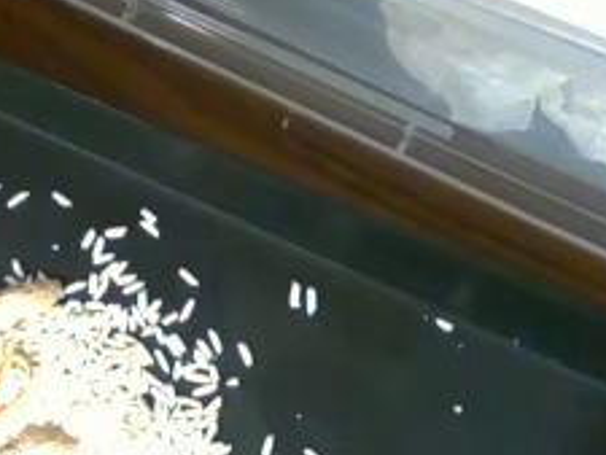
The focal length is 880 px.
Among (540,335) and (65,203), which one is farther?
(65,203)

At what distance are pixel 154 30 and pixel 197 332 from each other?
0.09m

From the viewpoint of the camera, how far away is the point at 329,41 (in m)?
0.23

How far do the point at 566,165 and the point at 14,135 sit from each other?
147 mm

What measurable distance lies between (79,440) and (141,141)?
0.08m

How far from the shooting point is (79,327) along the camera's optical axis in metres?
0.23

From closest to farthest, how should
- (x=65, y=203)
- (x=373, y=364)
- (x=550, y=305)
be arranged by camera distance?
(x=550, y=305) → (x=373, y=364) → (x=65, y=203)

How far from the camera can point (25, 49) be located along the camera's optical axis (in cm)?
25.3

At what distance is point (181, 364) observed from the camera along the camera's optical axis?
0.23m

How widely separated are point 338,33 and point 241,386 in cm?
9.2

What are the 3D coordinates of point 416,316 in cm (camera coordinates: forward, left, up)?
(22.0, -2.7, -2.2)

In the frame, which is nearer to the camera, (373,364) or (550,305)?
(550,305)

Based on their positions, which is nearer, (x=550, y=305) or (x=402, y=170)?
(x=550, y=305)

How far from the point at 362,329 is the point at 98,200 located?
80 millimetres

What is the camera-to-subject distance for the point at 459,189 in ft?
0.74

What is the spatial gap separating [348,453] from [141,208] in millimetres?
85

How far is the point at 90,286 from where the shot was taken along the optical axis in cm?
23.5

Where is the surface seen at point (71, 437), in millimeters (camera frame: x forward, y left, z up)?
(226, 62, -57)

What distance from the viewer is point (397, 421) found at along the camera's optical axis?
217 mm

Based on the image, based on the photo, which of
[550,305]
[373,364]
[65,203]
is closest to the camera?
[550,305]

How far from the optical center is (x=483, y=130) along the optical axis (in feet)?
0.72

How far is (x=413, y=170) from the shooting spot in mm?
228

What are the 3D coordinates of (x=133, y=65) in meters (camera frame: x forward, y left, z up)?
(0.246, 0.048, 0.045)
